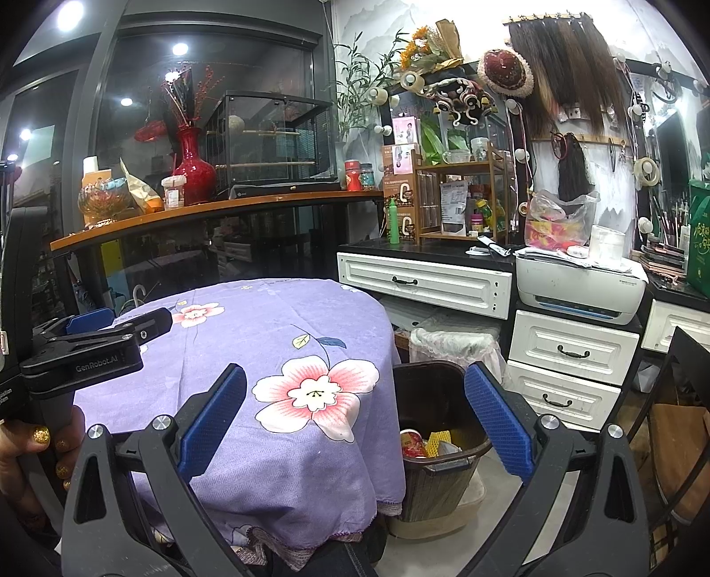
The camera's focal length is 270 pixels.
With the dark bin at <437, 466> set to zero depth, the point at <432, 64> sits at 588 mm.
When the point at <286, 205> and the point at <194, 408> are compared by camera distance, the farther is the point at <286, 205>.
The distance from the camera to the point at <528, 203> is 872 mm.
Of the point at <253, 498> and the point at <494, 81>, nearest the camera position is the point at <253, 498>.
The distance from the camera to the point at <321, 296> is 652 mm.
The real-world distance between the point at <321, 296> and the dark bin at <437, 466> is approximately 453 mm.
